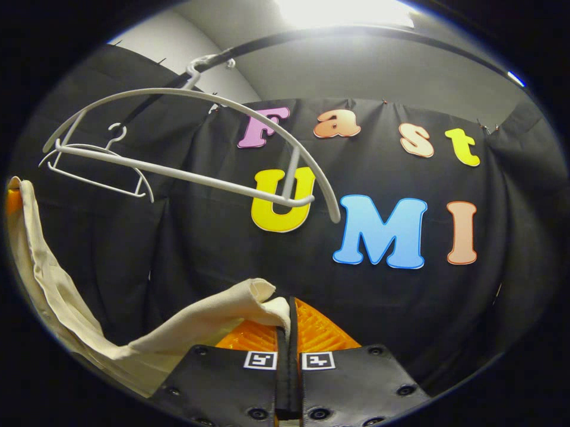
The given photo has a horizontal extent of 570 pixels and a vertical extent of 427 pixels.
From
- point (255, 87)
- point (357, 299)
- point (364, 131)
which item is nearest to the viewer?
point (357, 299)

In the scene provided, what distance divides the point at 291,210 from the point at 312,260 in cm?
23.7

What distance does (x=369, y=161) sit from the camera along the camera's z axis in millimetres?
722

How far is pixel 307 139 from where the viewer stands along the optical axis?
83.8cm

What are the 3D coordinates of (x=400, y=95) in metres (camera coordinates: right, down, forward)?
(1.435, -1.697, 1.615)

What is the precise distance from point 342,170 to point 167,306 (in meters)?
1.139

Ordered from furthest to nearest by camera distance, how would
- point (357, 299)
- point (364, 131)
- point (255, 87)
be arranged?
point (255, 87) → point (364, 131) → point (357, 299)

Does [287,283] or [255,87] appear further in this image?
[255,87]

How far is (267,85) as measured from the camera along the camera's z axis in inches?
79.39

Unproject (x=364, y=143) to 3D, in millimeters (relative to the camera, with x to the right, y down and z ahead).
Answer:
(356, -358, 748)

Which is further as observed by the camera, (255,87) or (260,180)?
(255,87)

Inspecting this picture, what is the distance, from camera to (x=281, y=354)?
0.067 metres

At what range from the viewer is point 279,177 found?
0.821m

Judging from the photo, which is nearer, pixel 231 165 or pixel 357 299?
pixel 357 299

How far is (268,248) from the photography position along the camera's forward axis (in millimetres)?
744

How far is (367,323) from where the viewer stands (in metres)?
0.566

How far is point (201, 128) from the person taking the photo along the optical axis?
104.2 centimetres

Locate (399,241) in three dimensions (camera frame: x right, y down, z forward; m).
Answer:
(0.425, 0.114, 0.610)

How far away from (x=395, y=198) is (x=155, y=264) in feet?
3.992

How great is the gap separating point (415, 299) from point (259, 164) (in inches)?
37.29

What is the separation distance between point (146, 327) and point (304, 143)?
1.432 m

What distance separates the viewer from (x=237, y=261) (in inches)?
29.83

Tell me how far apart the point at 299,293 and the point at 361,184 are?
1.776ft
